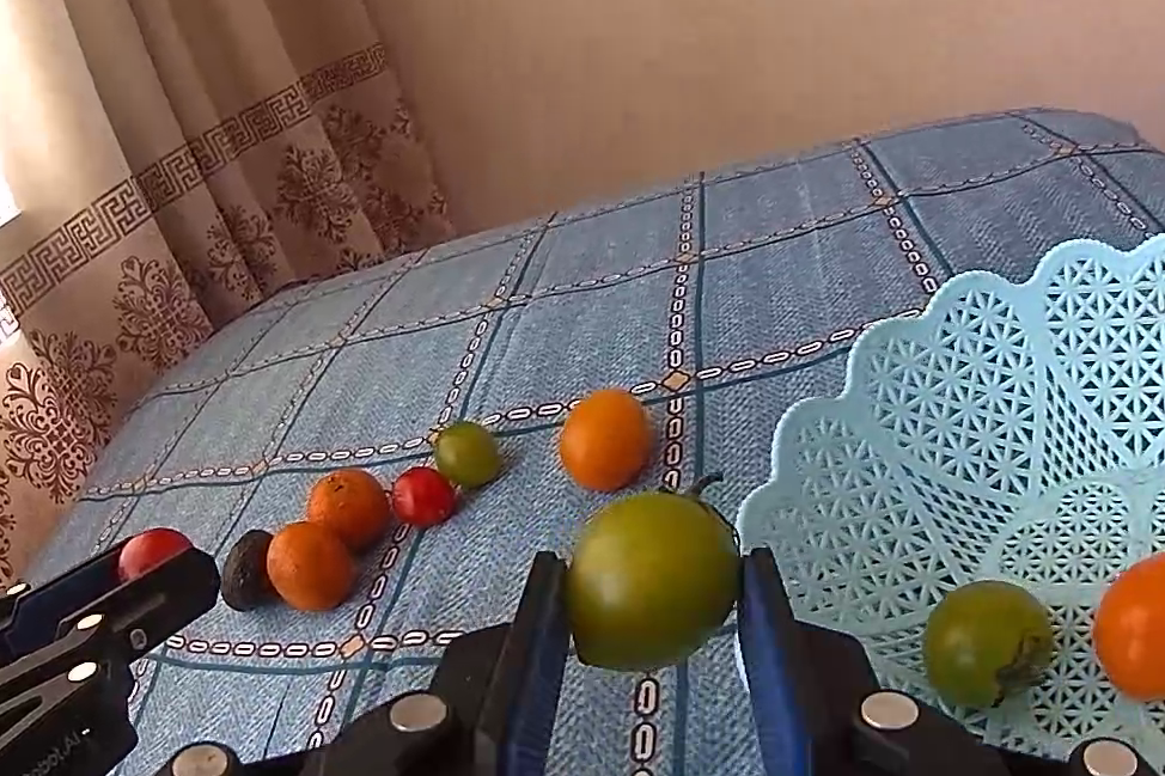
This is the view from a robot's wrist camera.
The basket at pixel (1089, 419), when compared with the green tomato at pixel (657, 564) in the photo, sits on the right.
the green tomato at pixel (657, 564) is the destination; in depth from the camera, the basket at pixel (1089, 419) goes closer
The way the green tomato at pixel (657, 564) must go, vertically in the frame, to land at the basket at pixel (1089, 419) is up.
